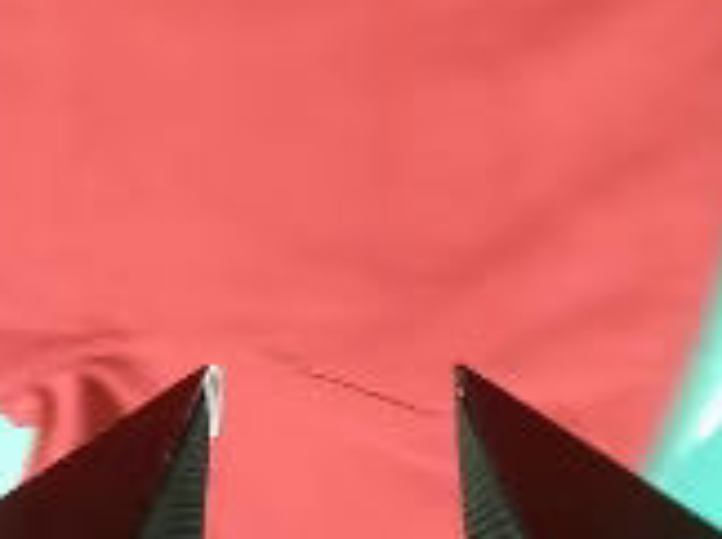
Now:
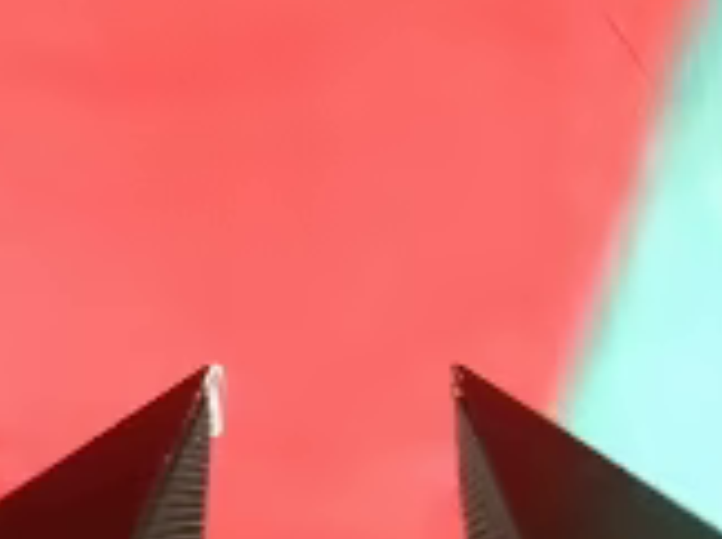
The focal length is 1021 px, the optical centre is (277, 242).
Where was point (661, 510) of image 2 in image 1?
on the gripper
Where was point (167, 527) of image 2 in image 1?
on the gripper
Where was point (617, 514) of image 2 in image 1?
on the gripper
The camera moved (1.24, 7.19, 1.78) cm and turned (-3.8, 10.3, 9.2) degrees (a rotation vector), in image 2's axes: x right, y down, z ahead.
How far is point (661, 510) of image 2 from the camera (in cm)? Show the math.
In image 1: it moves with the camera, so can't triangulate
Depth by eye ≈ 11.2 cm
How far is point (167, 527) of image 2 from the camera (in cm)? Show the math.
In image 1: it moves with the camera, so can't triangulate
Depth by eye ≈ 13.6 cm
